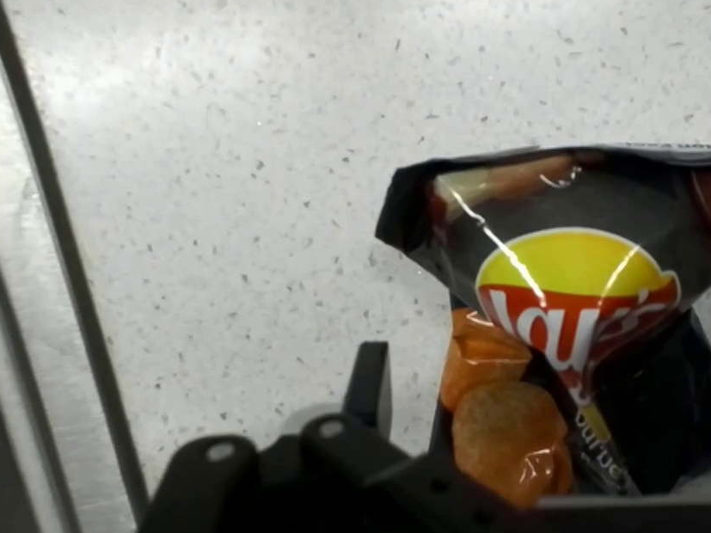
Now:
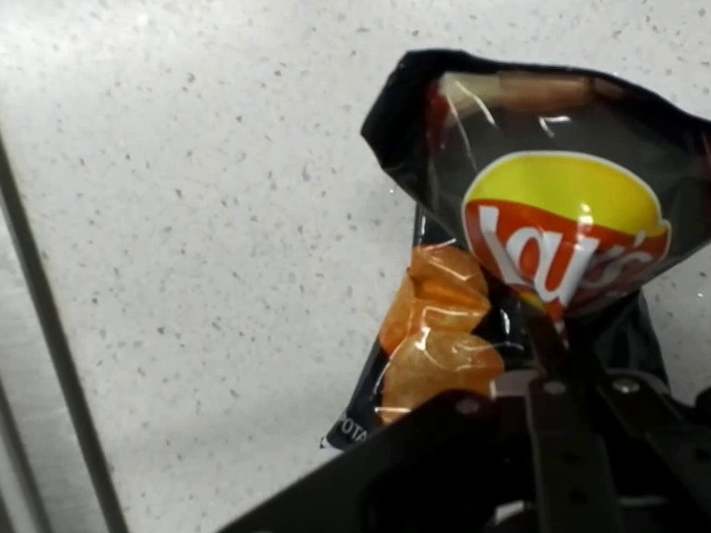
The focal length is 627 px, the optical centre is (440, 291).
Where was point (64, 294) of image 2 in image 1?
[128, 379]
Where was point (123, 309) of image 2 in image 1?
[186, 394]
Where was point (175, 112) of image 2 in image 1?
[244, 198]
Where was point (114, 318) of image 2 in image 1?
[177, 403]
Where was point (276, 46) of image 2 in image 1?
[345, 133]
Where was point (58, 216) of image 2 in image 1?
[124, 301]
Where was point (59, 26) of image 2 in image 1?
[132, 116]
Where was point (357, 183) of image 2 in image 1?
hidden
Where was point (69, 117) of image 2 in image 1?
[138, 204]
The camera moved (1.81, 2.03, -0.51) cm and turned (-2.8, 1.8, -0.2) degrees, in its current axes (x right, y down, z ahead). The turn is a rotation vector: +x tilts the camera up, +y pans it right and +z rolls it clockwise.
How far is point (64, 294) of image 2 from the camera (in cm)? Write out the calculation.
In image 1: (128, 379)
Lens distortion: small
With the camera's turn undone = (128, 379) rotated by (2.8, -1.8, 0.2) degrees = (105, 348)
Disparity in y = 348 - 294 = 54 px
Pixels from centre = 348 - 291 = 57 px
Depth = (focal length * move down - pixels from centre * move ahead) / disparity = (627 * 2.03 - 57 * (-0.51)) / 54 = (1272.81 - (-29.07)) / 54 = 1301.88 / 54 = 24.1 cm
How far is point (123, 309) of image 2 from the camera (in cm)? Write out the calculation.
In image 1: (186, 394)
Lens distortion: small
With the camera's turn undone = (186, 394) rotated by (2.8, -1.8, 0.2) degrees = (164, 363)
Disparity in y = 363 - 309 = 54 px
Pixels from centre = 363 - 291 = 72 px
Depth = (focal length * move down - pixels from centre * move ahead) / disparity = (627 * 2.03 - 72 * (-0.51)) / 54 = (1272.81 - (-36.72)) / 54 = 1309.53 / 54 = 24.3 cm
